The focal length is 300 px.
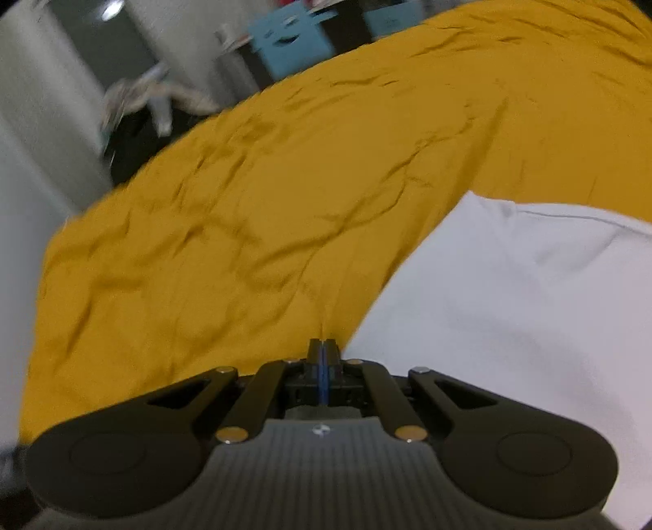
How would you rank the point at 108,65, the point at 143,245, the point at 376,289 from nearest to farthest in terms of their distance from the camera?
the point at 376,289
the point at 143,245
the point at 108,65

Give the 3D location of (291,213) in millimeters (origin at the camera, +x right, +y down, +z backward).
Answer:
(-25, -44, -222)

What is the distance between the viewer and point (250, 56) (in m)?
1.428

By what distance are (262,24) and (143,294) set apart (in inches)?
65.11

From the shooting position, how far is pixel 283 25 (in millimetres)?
1202

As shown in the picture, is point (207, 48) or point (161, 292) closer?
point (161, 292)

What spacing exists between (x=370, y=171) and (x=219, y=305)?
14.6 cm

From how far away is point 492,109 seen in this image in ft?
0.731

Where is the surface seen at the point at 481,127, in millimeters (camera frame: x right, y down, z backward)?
(130, -120, -208)

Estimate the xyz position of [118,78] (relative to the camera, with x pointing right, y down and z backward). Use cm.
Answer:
(-150.7, -141.5, -150.0)

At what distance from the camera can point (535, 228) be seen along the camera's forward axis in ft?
0.423

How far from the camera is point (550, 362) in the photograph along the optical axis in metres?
0.094

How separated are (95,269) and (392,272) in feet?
1.098

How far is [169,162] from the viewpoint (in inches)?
17.69

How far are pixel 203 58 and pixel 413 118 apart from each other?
7.361 feet

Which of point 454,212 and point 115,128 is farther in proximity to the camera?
point 115,128

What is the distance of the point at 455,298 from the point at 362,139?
0.188 m

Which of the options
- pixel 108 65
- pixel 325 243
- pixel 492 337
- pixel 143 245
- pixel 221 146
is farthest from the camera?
pixel 108 65

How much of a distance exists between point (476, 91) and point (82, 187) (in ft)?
7.619

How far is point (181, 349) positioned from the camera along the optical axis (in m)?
0.172

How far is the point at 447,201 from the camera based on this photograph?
173mm

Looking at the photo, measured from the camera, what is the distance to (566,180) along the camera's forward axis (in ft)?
0.467

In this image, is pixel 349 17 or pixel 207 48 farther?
pixel 207 48
